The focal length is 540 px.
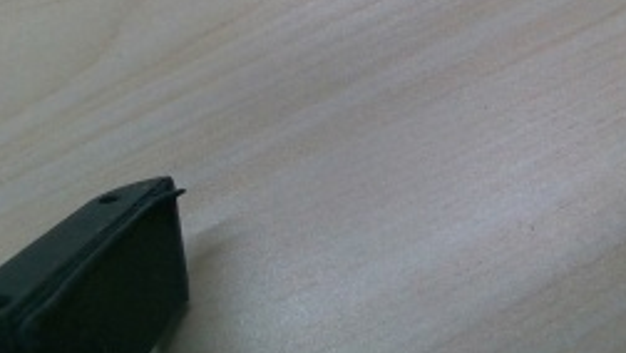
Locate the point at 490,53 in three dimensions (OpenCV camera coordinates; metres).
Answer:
(0.041, -0.029, 0.120)

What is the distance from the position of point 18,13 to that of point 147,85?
4.3cm

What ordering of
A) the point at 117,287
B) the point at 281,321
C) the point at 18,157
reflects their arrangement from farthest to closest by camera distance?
1. the point at 18,157
2. the point at 281,321
3. the point at 117,287

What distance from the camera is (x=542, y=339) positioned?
94 mm

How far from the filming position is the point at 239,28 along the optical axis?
132 mm

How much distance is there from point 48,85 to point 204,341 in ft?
0.234

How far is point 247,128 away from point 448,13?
0.182 feet

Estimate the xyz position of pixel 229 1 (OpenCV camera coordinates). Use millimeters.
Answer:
(-20, -43, 136)

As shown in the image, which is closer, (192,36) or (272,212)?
(272,212)

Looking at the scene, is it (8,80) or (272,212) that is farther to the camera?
(8,80)

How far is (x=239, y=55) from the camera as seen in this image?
0.129 m

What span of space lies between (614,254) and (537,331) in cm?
2.2

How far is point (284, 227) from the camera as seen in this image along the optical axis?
0.360ft

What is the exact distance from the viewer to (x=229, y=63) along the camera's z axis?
0.128 m

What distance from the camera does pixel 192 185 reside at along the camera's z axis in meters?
0.116

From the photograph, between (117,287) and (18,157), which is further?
(18,157)

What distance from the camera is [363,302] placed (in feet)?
0.333

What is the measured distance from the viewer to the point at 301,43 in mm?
128

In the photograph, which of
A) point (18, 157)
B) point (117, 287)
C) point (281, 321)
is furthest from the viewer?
point (18, 157)

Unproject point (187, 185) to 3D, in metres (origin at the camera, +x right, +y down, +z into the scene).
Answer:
(-0.025, 0.002, 0.117)

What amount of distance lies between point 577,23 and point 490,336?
0.077 meters

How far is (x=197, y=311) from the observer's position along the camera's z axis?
4.15 inches
